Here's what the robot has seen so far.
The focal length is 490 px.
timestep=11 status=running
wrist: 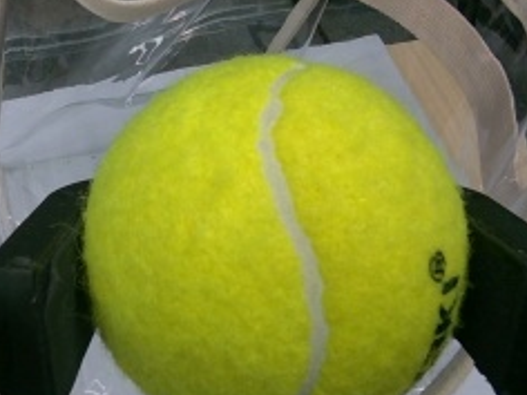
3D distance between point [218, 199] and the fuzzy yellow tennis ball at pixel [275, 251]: 1.0 cm
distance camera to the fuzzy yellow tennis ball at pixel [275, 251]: 6.2 cm
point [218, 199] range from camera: 6.3 cm
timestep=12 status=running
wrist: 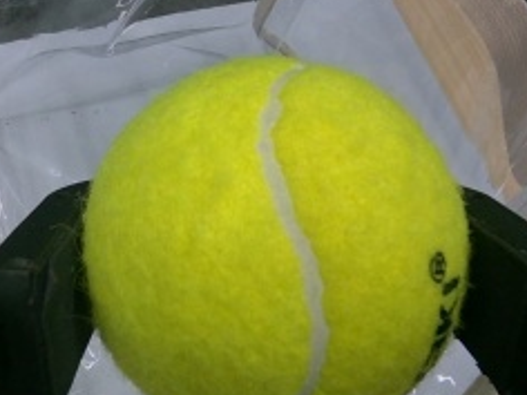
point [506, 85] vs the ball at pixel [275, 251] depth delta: 16.3 cm
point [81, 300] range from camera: 7.8 cm
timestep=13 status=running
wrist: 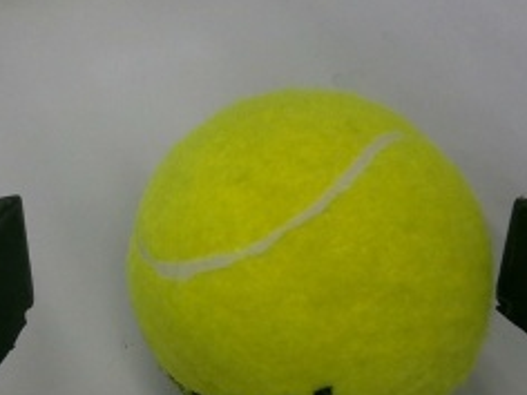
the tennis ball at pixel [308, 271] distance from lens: 6.5 cm
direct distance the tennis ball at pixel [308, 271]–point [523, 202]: 4.7 cm
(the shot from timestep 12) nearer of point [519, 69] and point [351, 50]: point [519, 69]
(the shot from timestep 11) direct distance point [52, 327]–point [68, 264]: 1.0 cm
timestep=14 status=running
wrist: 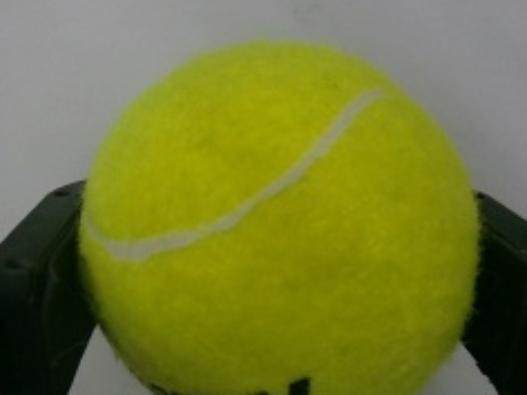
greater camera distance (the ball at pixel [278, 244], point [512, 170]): point [512, 170]
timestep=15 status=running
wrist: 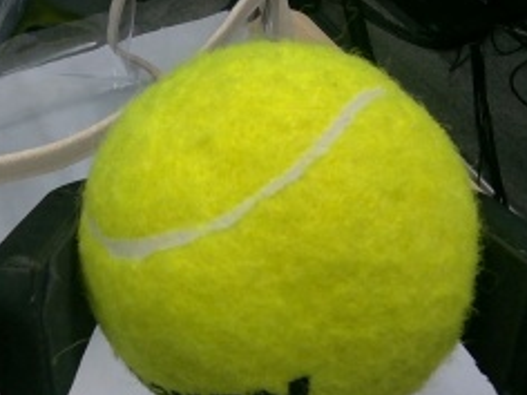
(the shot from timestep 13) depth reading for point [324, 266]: 6.5 cm
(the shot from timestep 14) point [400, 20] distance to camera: 14.8 cm
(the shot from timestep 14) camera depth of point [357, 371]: 6.6 cm
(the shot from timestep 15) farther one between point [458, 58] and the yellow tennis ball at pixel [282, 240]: point [458, 58]
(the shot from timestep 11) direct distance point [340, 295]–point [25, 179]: 33.3 cm
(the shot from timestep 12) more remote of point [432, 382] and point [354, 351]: point [432, 382]
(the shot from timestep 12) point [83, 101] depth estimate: 33.1 cm
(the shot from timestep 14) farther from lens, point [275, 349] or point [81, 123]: point [81, 123]
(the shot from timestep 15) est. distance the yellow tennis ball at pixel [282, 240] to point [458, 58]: 166.4 cm
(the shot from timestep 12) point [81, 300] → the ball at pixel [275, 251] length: 3.6 cm
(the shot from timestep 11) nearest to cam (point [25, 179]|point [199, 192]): point [199, 192]
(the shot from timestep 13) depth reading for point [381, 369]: 6.8 cm
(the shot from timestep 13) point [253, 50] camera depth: 14.9 cm
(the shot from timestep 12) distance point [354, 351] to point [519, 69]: 19.8 cm
